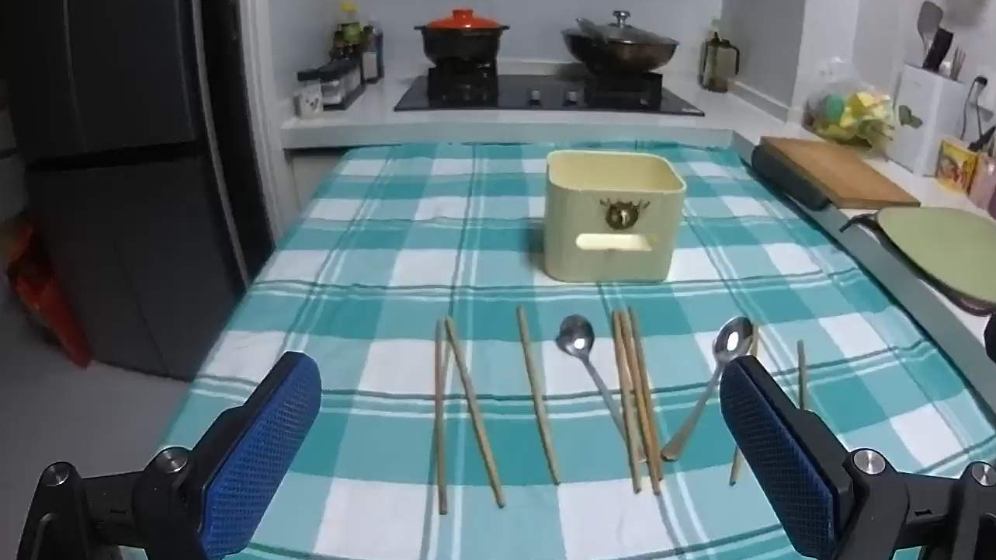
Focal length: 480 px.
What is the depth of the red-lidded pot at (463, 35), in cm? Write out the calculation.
Actual size ≈ 20.0 cm
Edges: (422, 36), (501, 36)
Size in pixels = 501 - 422 = 79 px
Depth = focal length · actual size / size in pixels = 480 · 20.0 / 79 = 121.5 cm
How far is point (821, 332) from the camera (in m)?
0.478
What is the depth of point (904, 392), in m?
0.373
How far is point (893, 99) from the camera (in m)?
0.893
